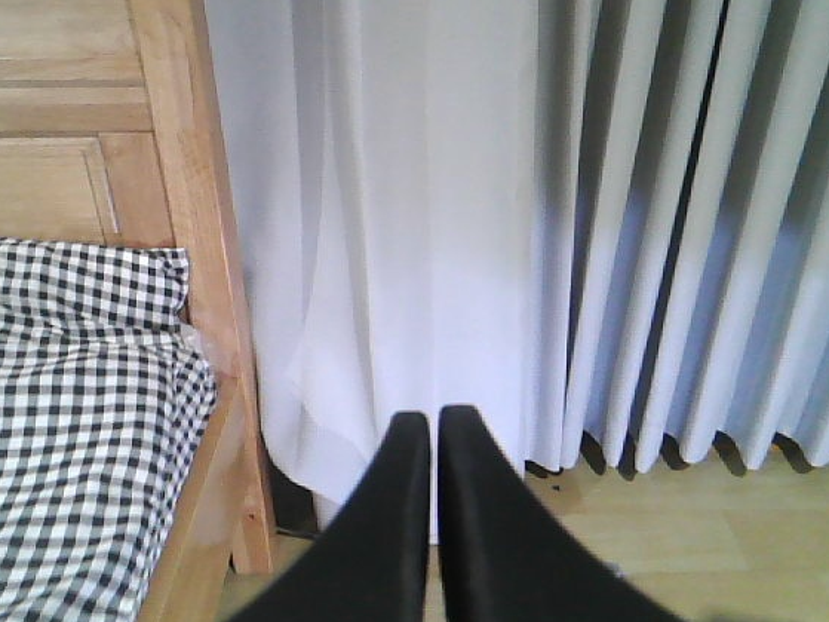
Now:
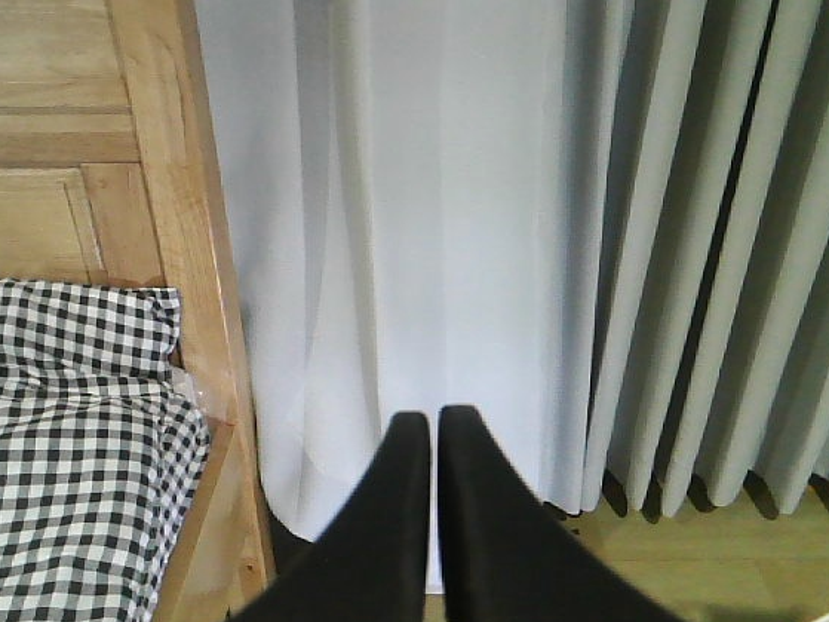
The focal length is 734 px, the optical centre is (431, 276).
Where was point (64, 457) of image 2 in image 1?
[88, 392]
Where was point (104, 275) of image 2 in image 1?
[118, 237]
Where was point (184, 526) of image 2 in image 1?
[194, 462]
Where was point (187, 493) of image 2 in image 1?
[197, 432]
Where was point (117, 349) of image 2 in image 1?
[132, 303]
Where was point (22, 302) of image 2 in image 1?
[45, 260]
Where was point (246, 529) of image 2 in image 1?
[249, 479]
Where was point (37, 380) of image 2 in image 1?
[60, 330]
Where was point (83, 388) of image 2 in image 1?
[102, 337]
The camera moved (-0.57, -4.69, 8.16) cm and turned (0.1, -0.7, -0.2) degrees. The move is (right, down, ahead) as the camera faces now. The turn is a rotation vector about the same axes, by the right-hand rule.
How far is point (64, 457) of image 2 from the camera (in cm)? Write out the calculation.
Same point in image 1: (88, 392)
Lens distortion: small
With the camera's turn undone = (88, 392) rotated by (-0.1, 0.7, 0.2) degrees = (98, 391)
Shift in y = 391 - 457 = -66 px
Pixels from centre = 391 - 276 = 115 px
Depth = (focal length * move down - pixels from centre * move ahead) / shift = (734 * (-4.69) - 115 * 8.16) / (-66) = (-3442.46 - 938.4) / (-66) = -4380.86 / (-66) = 66.4 cm
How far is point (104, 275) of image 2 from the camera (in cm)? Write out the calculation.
Same point in image 1: (118, 237)
Lens distortion: small
With the camera's turn undone = (118, 237) rotated by (-0.1, 0.7, 0.2) degrees = (129, 237)
Shift in y = 237 - 275 = -38 px
Pixels from centre = 237 - 276 = -39 px
Depth = (focal length * move down - pixels from centre * move ahead) / shift = (734 * (-4.69) - (-39) * 8.16) / (-38) = (-3442.46 - (-318.24)) / (-38) = -3124.22 / (-38) = 82.2 cm
